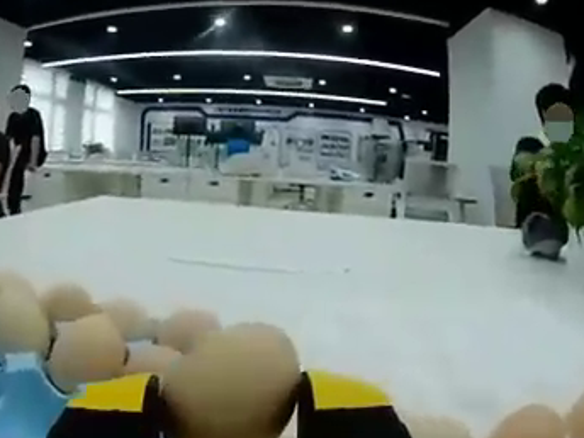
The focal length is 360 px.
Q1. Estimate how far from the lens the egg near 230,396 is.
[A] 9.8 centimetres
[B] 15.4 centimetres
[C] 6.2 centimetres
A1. [A] 9.8 centimetres

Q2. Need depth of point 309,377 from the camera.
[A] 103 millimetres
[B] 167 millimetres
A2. [A] 103 millimetres

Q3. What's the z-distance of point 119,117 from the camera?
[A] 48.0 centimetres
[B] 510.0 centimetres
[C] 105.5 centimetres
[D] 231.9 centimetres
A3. [B] 510.0 centimetres

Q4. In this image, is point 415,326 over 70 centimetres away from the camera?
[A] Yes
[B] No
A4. [B] No

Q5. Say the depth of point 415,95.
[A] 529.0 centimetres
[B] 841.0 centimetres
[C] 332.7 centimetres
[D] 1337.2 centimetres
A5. [A] 529.0 centimetres

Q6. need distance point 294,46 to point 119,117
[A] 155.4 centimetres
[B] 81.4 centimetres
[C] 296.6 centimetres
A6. [C] 296.6 centimetres

